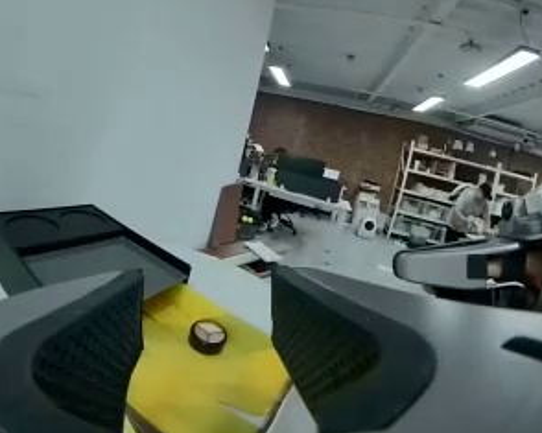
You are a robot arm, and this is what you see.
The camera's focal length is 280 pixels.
Question: Compute the depth of the spot at column 118, row 229 in camera coordinates. In metres, please.
Answer: 0.44 m from the camera.

Question: When you look at this photo, can you tell me which of the two, the spot at column 408, row 164 or the spot at column 17, row 104, is positioned farther away from the camera that took it?
Answer: The farther one is the spot at column 408, row 164.

Question: Who is nearer to the camera, the spot at column 404, row 234 or the spot at column 305, row 65?
Answer: The closer one is the spot at column 305, row 65.

Question: Taking 0.16 m as the threshold, is the spot at column 310, row 288 beyond it from the camera? Return a boolean.
Answer: false

Question: Quick one: depth of the spot at column 205, row 198 in metres?
Answer: Approximately 1.38 m.

